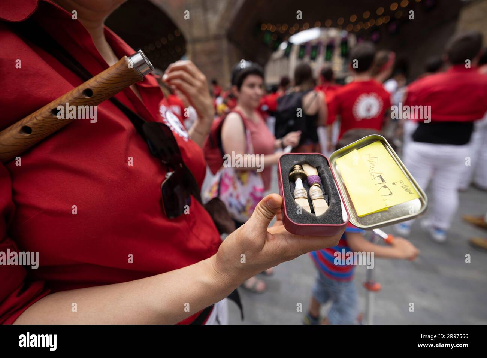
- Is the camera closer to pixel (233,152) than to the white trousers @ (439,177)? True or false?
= true
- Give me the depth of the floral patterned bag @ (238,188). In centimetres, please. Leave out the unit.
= 157.3
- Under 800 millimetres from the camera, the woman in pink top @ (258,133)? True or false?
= false
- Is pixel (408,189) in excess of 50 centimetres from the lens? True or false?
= true
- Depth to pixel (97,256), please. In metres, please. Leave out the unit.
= 0.587
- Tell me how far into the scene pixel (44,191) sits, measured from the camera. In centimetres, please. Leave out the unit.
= 54.3
